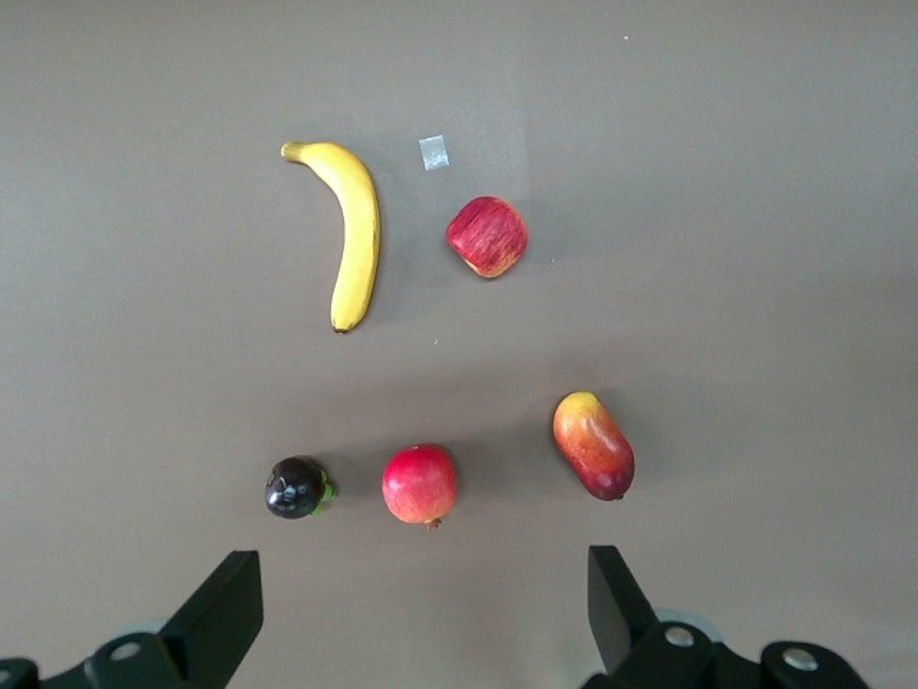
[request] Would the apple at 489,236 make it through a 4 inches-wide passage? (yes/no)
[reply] Yes.
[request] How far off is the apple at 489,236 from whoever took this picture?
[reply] 20.1 inches.
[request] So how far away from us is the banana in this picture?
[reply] 20.7 inches.
